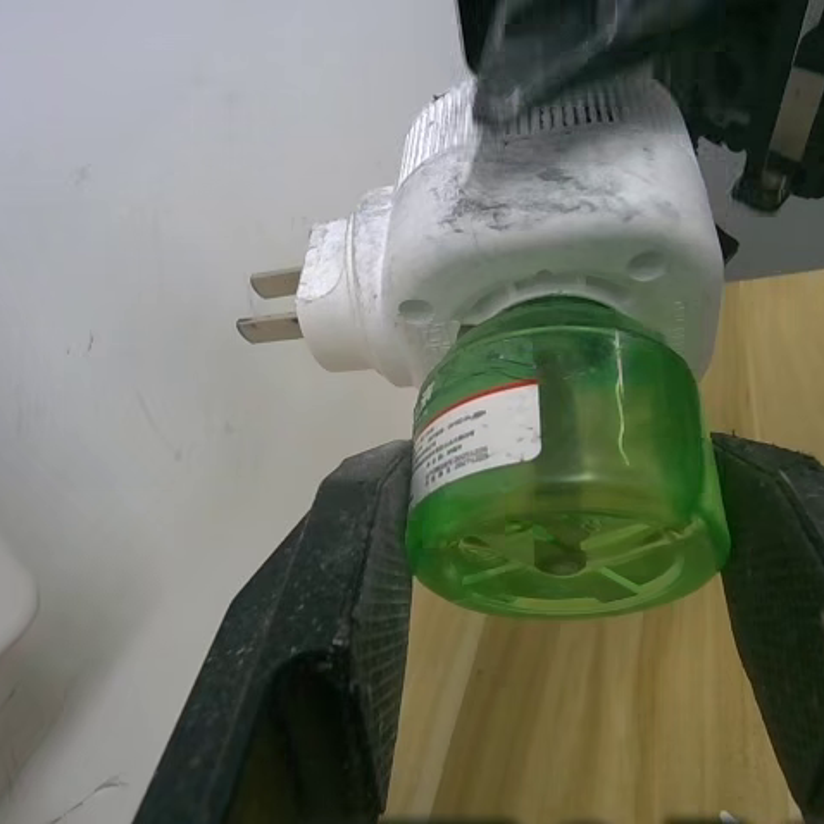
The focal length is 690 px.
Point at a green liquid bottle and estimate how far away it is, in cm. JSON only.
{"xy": [566, 454], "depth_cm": 7.3}
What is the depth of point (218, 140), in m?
0.30
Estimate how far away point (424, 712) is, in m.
0.32
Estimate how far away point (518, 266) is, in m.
0.09
